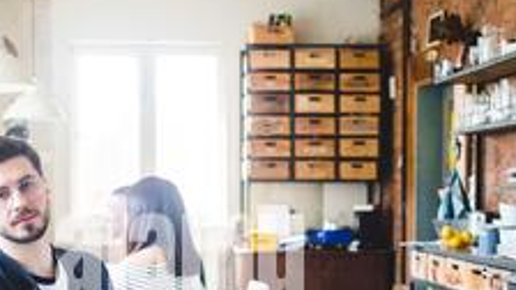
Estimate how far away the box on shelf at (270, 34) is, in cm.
800.0
